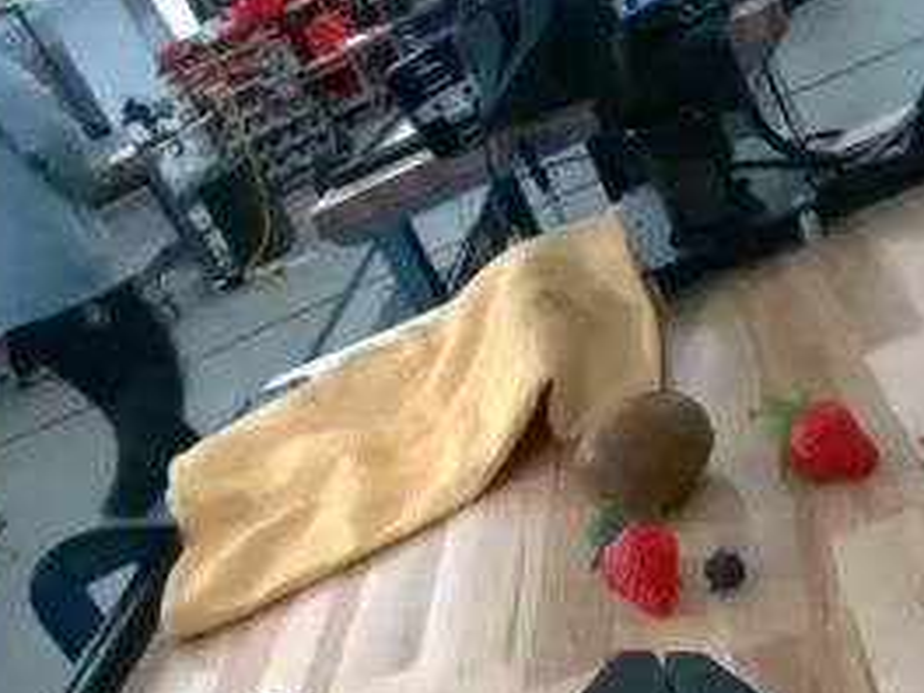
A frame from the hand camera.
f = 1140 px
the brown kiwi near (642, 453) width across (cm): 6.0
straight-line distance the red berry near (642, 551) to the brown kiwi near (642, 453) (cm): 6.7
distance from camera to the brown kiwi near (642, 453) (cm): 48.5
